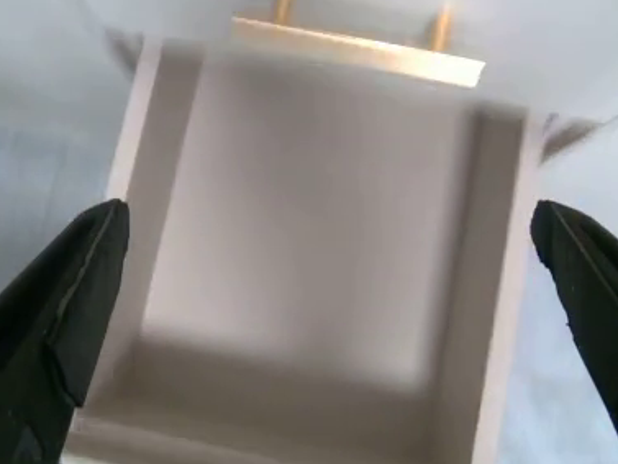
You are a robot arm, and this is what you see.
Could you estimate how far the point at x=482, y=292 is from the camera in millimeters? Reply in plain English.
483 mm from the camera.

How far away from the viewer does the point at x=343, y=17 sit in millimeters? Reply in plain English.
Roughly 302 mm.

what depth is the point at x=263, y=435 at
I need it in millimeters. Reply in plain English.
It's about 529 mm away.

